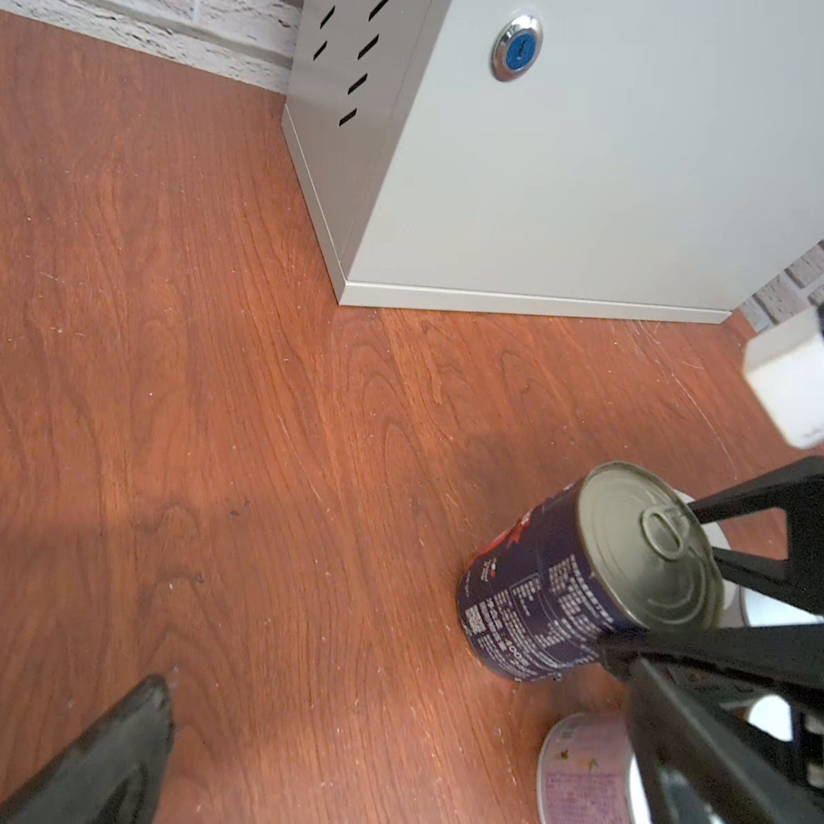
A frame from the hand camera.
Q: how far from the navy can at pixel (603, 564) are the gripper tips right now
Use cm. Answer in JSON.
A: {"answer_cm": 11.7}
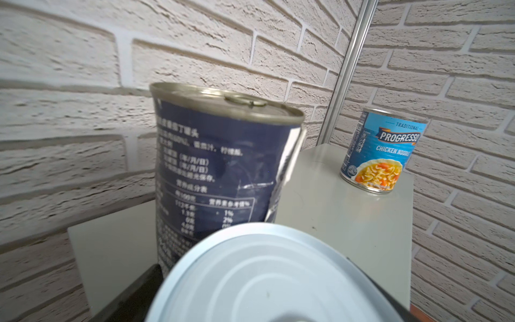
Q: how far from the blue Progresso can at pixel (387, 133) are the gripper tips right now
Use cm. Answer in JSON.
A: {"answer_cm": 27.4}
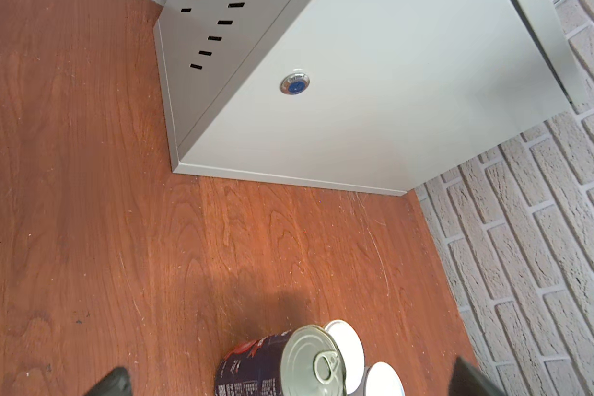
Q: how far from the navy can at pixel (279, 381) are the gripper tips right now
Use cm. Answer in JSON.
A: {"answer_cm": 17.2}
